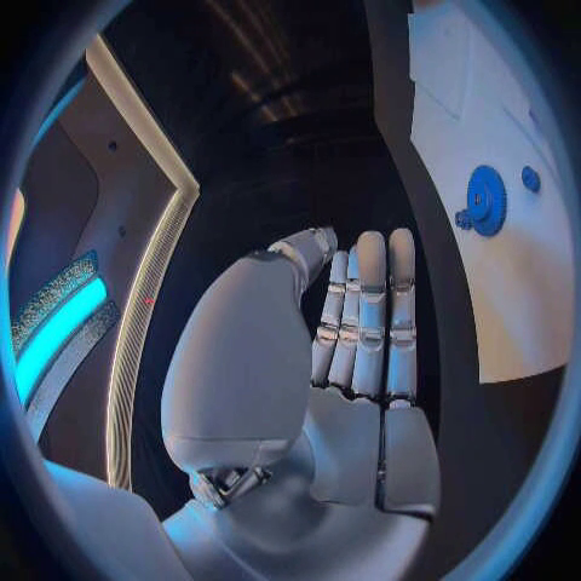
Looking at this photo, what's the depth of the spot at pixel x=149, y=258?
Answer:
~81.9 cm
